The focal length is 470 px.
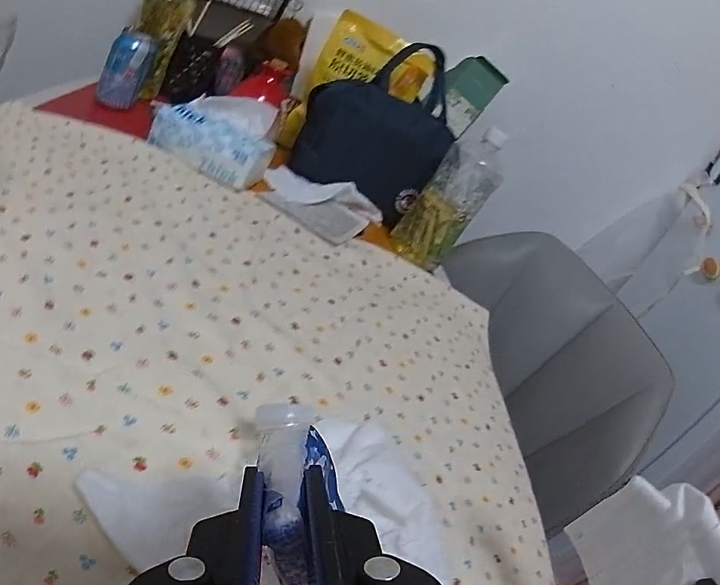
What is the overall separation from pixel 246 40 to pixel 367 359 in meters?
0.666

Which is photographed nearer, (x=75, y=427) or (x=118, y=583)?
(x=118, y=583)

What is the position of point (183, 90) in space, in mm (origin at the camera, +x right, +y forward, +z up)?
(-293, 728, 370)

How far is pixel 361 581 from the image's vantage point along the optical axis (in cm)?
7.1

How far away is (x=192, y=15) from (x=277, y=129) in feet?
1.034

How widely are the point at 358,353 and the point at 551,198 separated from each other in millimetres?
913

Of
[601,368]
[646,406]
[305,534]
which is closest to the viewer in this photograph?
[305,534]

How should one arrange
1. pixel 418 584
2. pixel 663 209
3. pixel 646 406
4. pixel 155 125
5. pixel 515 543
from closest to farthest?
pixel 418 584 → pixel 515 543 → pixel 155 125 → pixel 646 406 → pixel 663 209

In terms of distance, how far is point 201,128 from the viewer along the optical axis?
495 millimetres

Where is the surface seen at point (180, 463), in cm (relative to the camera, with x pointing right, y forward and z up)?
(-9.4, 22.2, -9.0)

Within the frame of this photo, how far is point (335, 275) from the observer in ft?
1.632

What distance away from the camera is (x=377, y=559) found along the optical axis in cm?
7.6

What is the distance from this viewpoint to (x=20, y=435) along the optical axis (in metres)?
0.174

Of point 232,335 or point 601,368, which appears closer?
point 232,335

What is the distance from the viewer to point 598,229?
116.2 cm

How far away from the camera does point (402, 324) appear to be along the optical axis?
1.623 feet

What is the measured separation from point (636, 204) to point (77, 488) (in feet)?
4.487

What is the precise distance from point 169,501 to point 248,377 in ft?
0.379

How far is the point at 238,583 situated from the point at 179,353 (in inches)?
9.33

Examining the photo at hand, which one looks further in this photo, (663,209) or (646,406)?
(663,209)

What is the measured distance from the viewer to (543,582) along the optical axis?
309mm

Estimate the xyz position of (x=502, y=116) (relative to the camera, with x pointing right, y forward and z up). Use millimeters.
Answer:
(337, 989, 410)

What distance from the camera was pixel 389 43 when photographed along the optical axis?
73.3 centimetres
